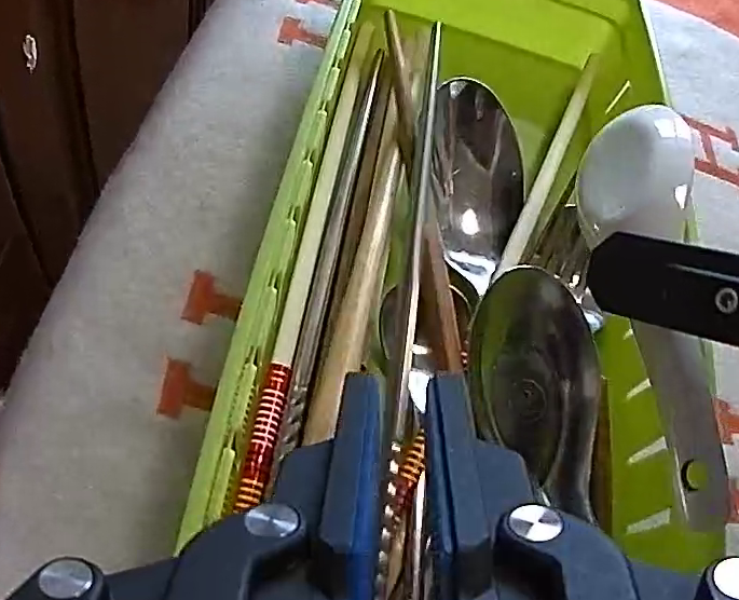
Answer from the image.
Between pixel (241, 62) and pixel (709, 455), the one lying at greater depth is pixel (241, 62).
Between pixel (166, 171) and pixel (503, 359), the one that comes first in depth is pixel (503, 359).
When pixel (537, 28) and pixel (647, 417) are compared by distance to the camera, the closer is pixel (647, 417).
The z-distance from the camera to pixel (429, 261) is 0.181 m.
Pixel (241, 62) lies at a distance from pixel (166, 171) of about 0.058 m.
